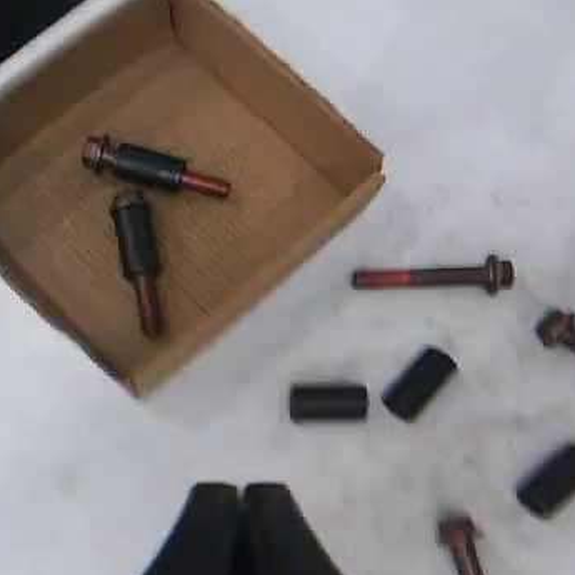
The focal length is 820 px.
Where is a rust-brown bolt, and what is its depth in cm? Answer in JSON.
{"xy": [495, 275], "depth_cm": 36.8}
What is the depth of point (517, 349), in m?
0.372
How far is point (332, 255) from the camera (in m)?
0.384
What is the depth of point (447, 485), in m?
0.353
